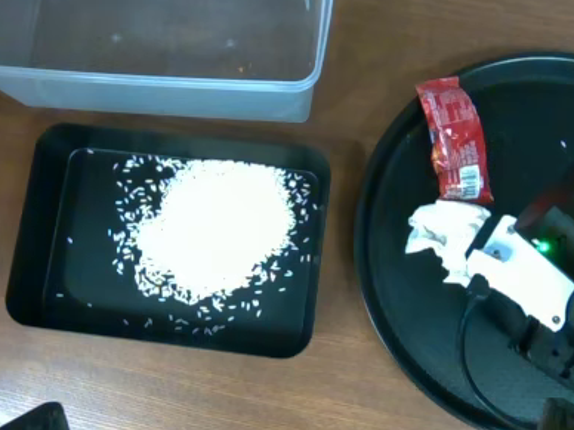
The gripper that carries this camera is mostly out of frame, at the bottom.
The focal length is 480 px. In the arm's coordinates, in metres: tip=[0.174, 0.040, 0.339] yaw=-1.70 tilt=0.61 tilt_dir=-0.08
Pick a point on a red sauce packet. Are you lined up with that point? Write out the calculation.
Red sauce packet: at (459, 154)
Where the gripper would land if lowered straight down: (317, 352)
Offset right in the image ≈ 0.126 m
Offset up in the image ≈ 0.178 m
Image right, in the arm's axes = (cos(yaw), sin(yaw)) = (cos(-1.70), sin(-1.70)) = (-0.129, -0.992)
Image up, in the arm's axes = (-sin(yaw), cos(yaw)) = (0.992, -0.129)
Move = offset right × image right + offset up × image up = 0.126 × (-0.129, -0.992) + 0.178 × (0.992, -0.129) = (0.160, -0.148) m
Goal = tip + move = (0.174, 0.040) + (0.160, -0.148) = (0.334, -0.108) m
Distance to move = √(0.160² + (-0.148)²) = 0.218 m
Lined up (within 0.02 m)? 0.218 ≥ 0.02, so no
